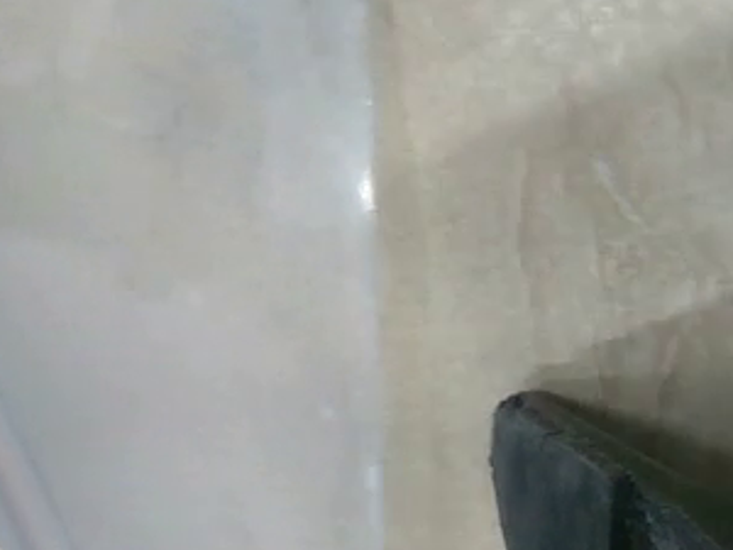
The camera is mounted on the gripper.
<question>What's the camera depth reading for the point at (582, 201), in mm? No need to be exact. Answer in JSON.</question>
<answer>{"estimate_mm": 133}</answer>
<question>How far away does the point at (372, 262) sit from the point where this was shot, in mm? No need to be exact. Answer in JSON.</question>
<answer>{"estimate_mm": 165}</answer>
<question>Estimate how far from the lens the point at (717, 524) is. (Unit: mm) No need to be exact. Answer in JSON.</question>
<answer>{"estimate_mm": 100}</answer>
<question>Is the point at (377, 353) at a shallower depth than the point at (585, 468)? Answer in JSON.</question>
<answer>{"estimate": false}</answer>
